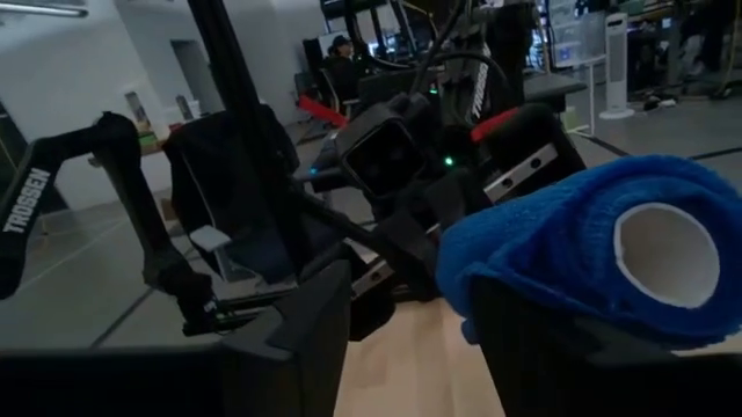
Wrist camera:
The roll at (x=545, y=255): left or right of the hand?
right
in gripper frame, up/down to the roll at (x=545, y=255)? Answer in cm. No need to be exact.
2cm up
If I'm looking through this camera, how far away is the roll at (x=545, y=255)? Answer in cm. No need to be exact.
around 8cm
